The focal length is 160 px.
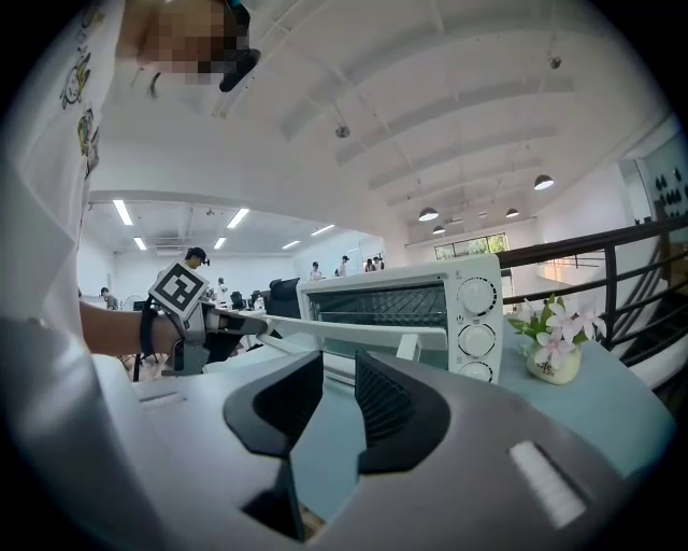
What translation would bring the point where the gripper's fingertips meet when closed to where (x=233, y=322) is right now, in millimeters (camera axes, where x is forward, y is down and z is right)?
(117, 27, -167)

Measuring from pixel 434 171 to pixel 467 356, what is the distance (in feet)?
15.578

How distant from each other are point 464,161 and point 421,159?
1.154 metres

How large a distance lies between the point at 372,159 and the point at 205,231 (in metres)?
4.975

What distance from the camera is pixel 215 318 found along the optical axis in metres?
0.204

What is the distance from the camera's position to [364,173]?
141.32 inches

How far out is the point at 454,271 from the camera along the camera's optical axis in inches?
7.81

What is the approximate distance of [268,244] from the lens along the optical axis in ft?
17.751

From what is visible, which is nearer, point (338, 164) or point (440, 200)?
point (338, 164)

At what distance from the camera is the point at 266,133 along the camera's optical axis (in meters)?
2.053

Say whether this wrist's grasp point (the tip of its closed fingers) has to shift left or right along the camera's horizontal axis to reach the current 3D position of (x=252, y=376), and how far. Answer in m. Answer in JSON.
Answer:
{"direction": "left", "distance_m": 0.035}

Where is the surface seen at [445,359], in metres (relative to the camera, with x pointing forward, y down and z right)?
(0.233, 0.153, 0.178)

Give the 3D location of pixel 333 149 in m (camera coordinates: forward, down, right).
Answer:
(2.800, -2.472, -0.182)

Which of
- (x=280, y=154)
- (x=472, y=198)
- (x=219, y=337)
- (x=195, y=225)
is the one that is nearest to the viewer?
(x=219, y=337)

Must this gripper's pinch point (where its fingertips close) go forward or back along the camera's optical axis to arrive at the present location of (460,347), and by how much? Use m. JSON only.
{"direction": "forward", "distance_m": 0.088}

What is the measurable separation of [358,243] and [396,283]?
16.968 feet

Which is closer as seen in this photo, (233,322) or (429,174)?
(233,322)

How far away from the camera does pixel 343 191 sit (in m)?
3.542

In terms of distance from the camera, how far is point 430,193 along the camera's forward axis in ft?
13.258

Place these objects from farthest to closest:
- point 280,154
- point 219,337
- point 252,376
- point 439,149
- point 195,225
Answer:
point 195,225 → point 439,149 → point 280,154 → point 219,337 → point 252,376

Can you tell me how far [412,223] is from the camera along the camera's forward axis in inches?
217.20

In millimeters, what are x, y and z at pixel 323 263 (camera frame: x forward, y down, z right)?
(5511, -298, -681)

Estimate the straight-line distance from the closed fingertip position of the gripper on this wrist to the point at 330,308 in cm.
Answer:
31.8

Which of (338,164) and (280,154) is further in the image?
(338,164)

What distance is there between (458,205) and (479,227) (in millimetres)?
1067

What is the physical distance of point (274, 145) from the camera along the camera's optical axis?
2.223m

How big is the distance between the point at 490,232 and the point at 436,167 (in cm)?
319.0
